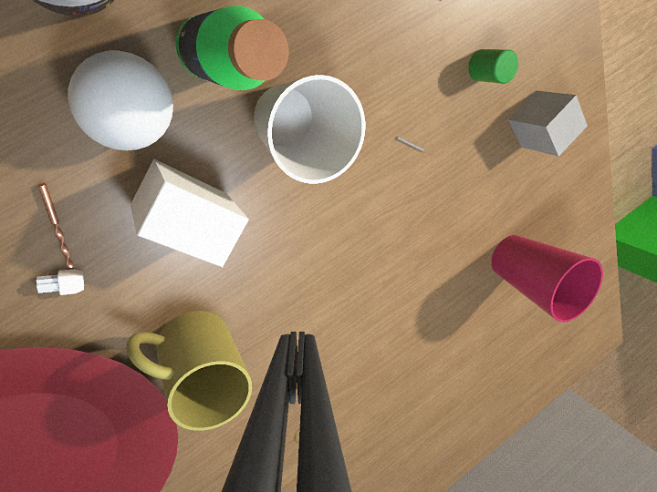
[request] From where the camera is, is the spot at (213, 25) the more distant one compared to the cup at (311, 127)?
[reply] No.
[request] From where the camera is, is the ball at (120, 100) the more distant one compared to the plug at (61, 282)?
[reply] No.
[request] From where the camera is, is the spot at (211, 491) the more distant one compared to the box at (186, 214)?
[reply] Yes.
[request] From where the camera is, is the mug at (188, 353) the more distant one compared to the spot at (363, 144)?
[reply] No.
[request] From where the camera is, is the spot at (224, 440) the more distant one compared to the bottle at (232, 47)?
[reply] Yes.
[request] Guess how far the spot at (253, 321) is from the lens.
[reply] It's 472 mm away.
